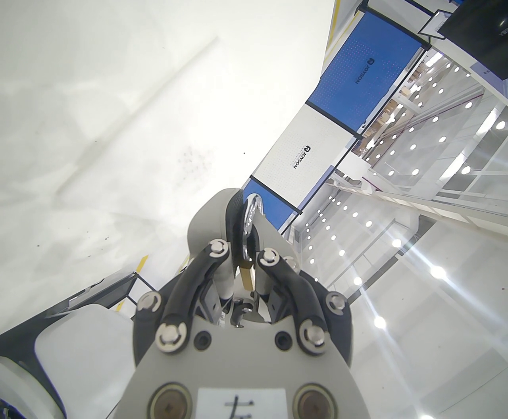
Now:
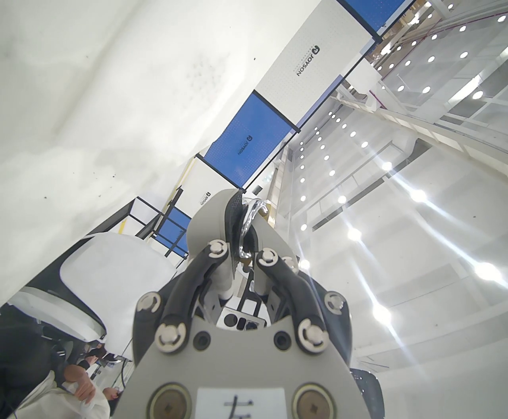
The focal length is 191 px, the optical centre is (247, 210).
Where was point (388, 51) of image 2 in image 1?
[372, 145]
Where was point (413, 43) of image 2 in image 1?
[394, 136]
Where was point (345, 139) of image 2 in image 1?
[348, 219]
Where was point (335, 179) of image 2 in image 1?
[346, 259]
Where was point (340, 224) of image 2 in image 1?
[360, 310]
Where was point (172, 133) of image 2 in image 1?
[167, 206]
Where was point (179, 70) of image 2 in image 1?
[172, 157]
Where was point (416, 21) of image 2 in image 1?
[393, 120]
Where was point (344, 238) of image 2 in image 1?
[368, 327]
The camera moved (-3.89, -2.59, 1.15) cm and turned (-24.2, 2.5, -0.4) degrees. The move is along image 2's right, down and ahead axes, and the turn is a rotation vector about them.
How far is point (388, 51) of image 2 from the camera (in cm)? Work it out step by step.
In image 1: (372, 145)
Lens distortion: too large to triangulate
Depth ≈ 898.0 cm
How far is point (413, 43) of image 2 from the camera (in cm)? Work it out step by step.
In image 1: (394, 136)
Lens distortion: too large to triangulate
Depth ≈ 825.2 cm
